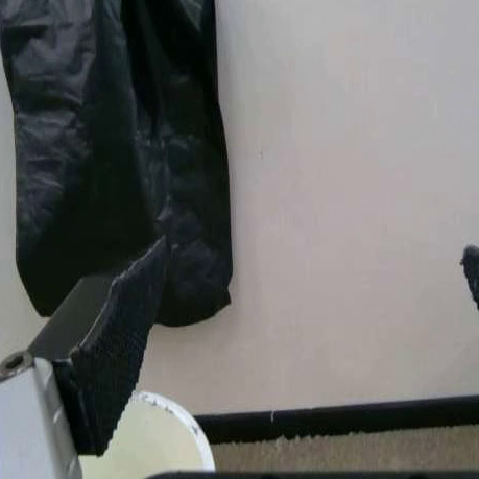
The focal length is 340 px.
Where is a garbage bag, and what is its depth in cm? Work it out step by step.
Pixel: (110, 70)
Edges: (17, 164), (224, 147)
Size in pixels = sqrt((224 - 17)**2 + (164 - 147)**2) = 208 px
True size ~ 30.2 cm
Distance from the camera = focal length * true size / size in pixels = 340 * 30.2 / 208 = 49.4 cm
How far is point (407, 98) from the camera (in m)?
0.529
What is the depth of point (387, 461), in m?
0.644
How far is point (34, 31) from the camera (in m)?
0.453
